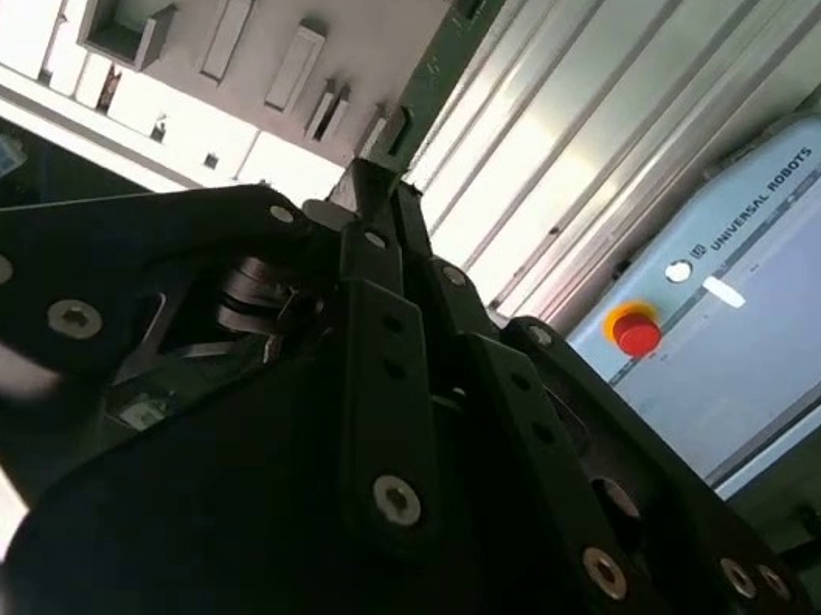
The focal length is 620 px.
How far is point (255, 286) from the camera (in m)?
0.110
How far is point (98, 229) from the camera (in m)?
0.087
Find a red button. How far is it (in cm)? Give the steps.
Position in the image: (635, 331)
Endpoints: (624, 315), (649, 353)
Apparent size = sqrt((649 - 624)**2 + (353 - 315)**2) = 45 px
Real size ~ 3.0 cm
Distance from the camera = focal length * real size / apparent size = 620 * 3.0 / 45 = 41.3 cm
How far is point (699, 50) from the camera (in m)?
0.379
